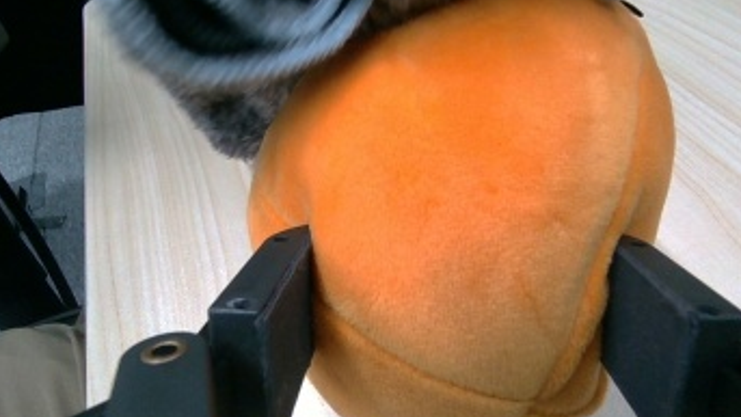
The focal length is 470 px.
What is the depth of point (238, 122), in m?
0.122
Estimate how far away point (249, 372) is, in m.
0.068
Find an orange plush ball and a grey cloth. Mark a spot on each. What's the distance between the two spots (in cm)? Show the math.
Orange plush ball: at (465, 158), depth ≈ 7.5 cm
Grey cloth: at (225, 27), depth ≈ 9.2 cm
Offset across the image ≈ 5.3 cm
Depth offset = 9.2 - 7.5 = 1.7 cm
Straight-line distance = sqrt(offset across the image^2 + depth offset^2) = sqrt(5.3^2 + 1.7^2) = 5.6 cm
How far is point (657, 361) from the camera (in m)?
0.073
